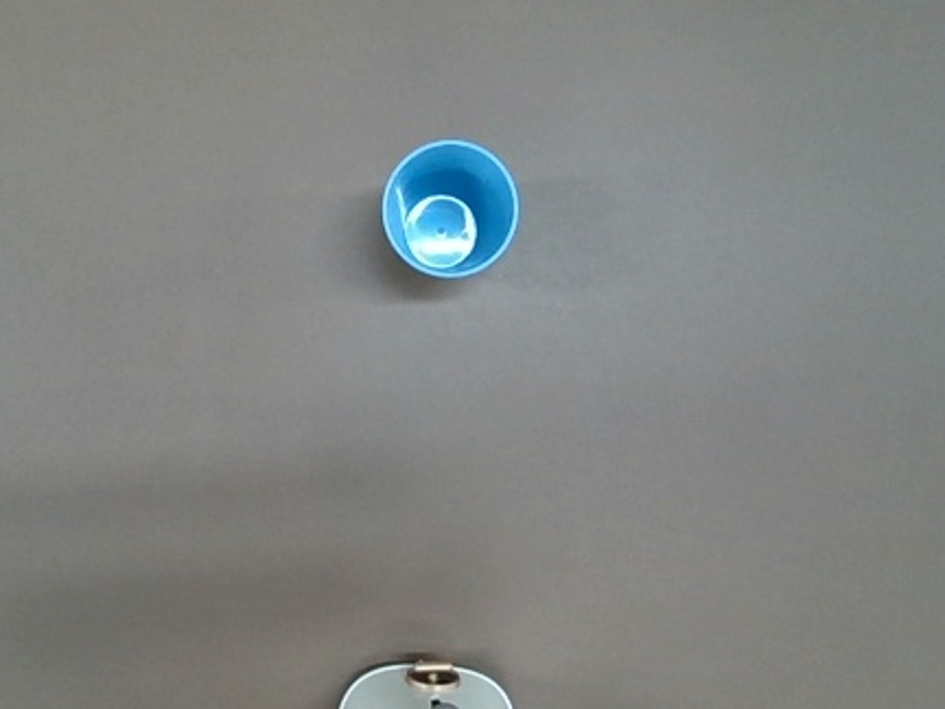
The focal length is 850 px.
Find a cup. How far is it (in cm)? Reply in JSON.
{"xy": [451, 198], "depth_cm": 60.1}
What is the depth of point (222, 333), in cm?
62.9
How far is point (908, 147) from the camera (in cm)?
61.3
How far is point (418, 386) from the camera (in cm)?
63.3
